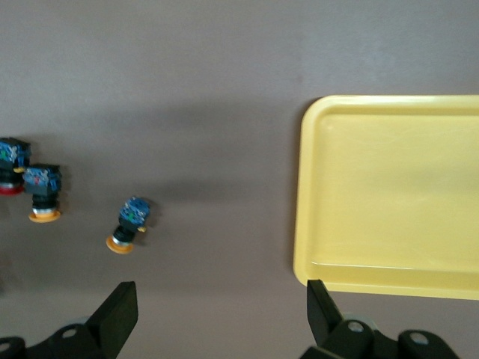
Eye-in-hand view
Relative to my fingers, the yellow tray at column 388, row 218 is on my right.
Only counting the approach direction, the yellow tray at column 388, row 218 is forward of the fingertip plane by 22.4 centimetres.
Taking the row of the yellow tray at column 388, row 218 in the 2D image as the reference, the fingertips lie below it.
